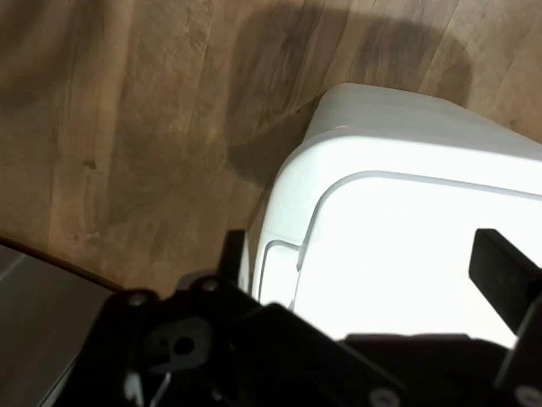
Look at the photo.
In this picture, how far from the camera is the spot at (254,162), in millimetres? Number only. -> 990
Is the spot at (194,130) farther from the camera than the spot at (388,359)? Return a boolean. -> True
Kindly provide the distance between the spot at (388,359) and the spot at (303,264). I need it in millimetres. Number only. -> 301
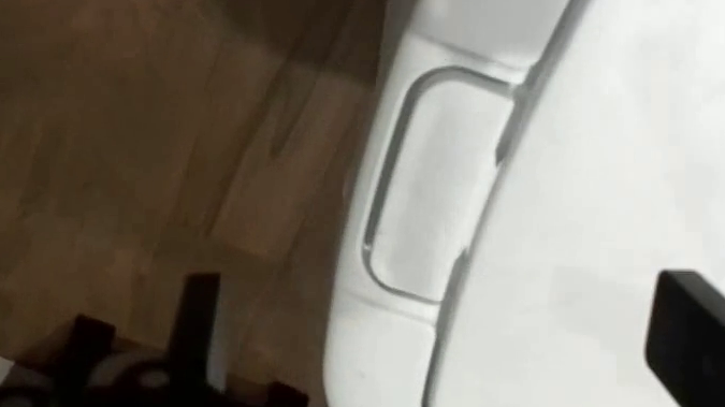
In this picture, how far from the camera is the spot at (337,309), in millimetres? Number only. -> 331
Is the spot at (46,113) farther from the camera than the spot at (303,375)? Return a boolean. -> False
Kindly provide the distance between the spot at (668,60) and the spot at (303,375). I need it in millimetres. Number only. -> 885
